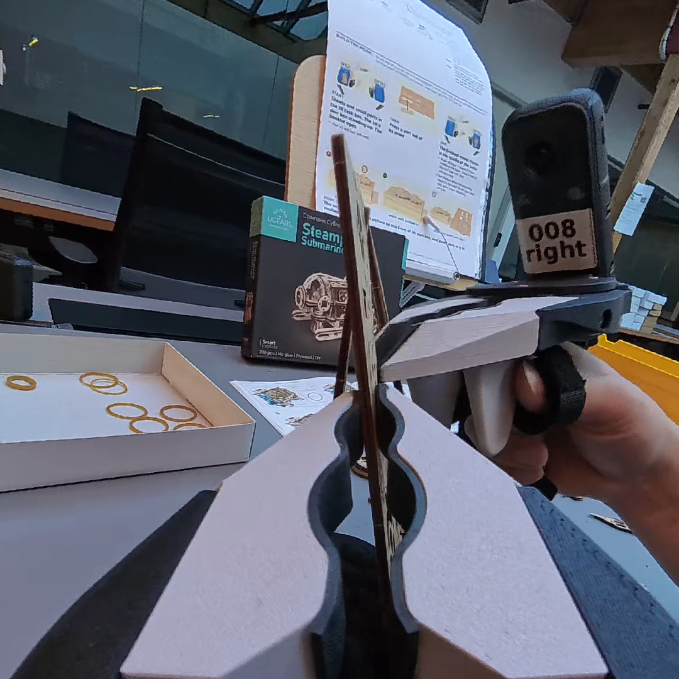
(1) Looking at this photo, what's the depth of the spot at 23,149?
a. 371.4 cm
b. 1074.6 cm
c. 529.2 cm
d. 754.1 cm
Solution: a
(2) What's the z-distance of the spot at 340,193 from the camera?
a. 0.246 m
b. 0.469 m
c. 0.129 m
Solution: c
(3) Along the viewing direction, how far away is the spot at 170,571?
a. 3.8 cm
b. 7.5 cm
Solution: b
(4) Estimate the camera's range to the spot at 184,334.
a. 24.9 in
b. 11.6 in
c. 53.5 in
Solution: a
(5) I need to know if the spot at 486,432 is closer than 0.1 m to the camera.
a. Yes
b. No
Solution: b
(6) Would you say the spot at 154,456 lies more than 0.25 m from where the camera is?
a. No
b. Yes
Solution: b
